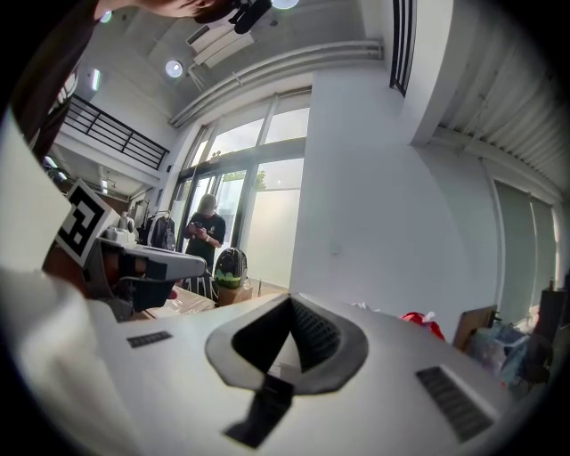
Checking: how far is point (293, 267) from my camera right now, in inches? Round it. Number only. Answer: 46
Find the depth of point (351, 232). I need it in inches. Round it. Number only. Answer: 43
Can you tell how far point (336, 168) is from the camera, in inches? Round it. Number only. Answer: 48
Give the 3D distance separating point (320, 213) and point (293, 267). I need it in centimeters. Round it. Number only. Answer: 55
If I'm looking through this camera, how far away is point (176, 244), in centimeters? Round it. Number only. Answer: 221
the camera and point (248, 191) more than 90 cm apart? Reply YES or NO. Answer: YES
